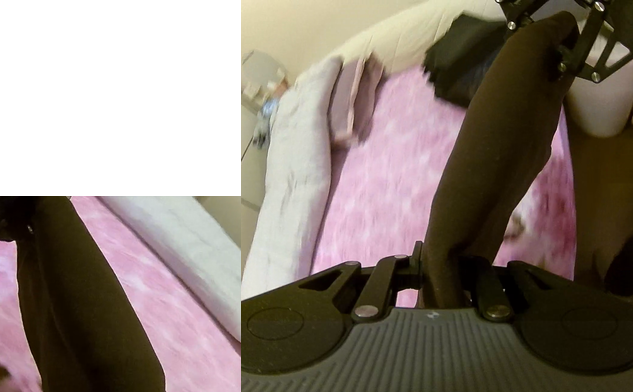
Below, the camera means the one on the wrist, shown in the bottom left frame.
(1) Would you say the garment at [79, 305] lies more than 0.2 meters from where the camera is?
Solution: No
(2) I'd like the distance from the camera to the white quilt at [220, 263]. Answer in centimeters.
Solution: 90.6 centimeters
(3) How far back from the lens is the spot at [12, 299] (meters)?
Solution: 0.529 meters
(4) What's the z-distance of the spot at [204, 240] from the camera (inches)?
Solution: 37.8 inches
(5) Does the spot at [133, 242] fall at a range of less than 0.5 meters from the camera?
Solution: No
